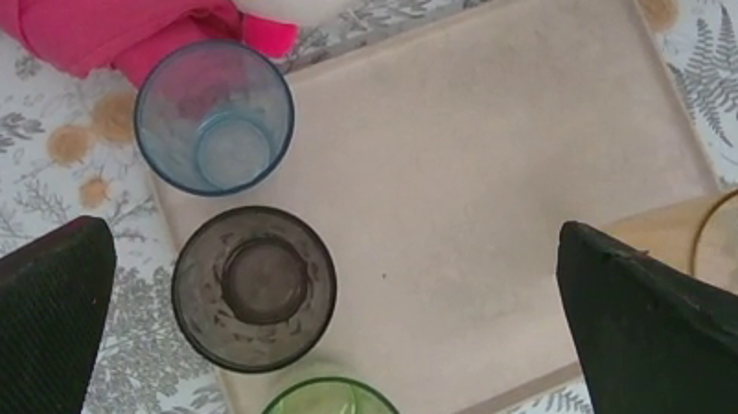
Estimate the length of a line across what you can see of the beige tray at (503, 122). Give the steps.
Real size ≈ 27.0 cm
Edge pixels: (371, 46), (529, 395)
Size in pixels = sqrt((529 - 371)^2 + (395 - 46)^2) = 383 px
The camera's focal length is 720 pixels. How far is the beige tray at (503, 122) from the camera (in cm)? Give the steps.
Depth = focal length * real size / size in pixels = 720 * 27.0 / 383 = 50.8 cm
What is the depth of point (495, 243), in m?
0.512
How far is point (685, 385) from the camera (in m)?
0.093
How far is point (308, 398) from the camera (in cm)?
48.4
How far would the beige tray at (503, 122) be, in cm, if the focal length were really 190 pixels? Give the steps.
Depth = focal length * real size / size in pixels = 190 * 27.0 / 383 = 13.4 cm
